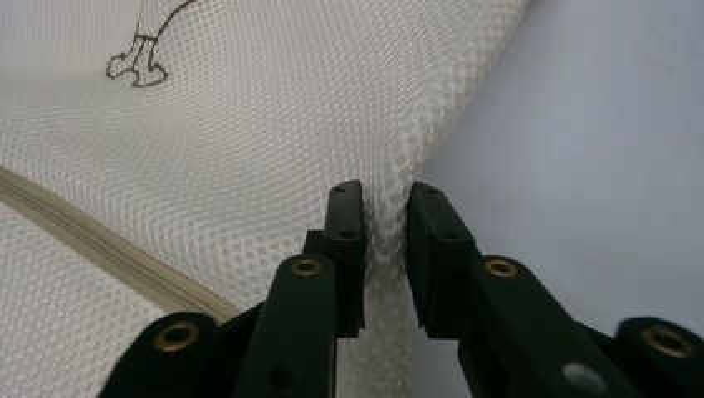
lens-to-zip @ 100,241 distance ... 140 millimeters
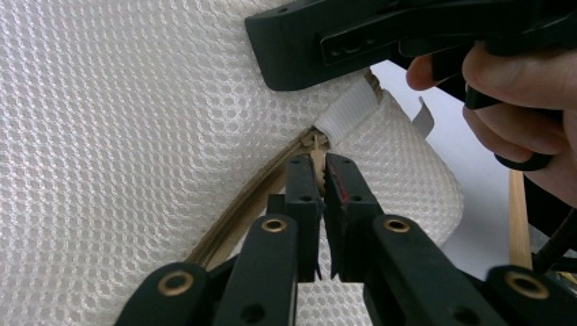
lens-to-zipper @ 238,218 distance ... 116 millimeters
